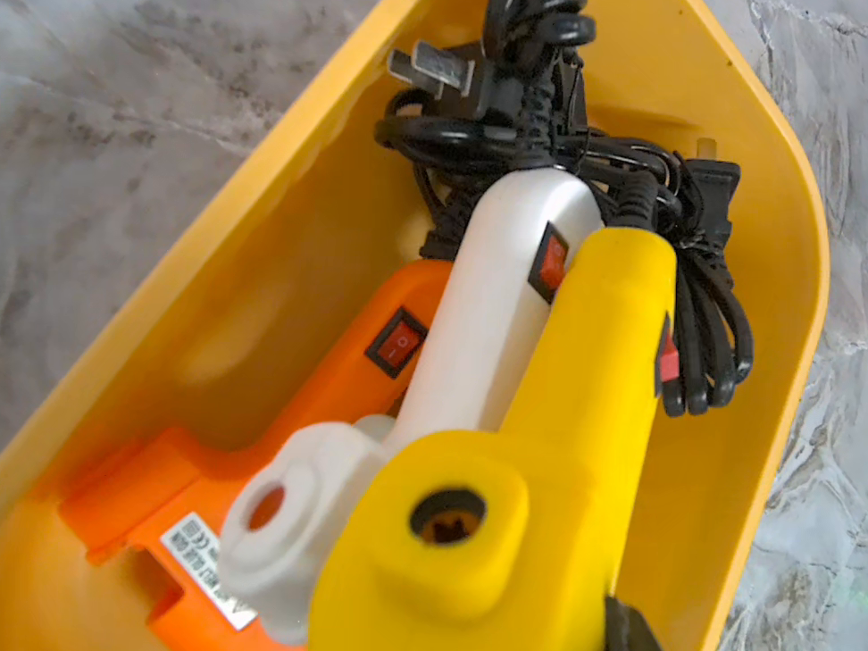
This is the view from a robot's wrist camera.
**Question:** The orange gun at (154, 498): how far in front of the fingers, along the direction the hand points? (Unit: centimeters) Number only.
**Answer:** 3.8

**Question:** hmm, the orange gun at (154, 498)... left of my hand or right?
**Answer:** left

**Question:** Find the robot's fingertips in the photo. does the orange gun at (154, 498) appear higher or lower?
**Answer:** higher

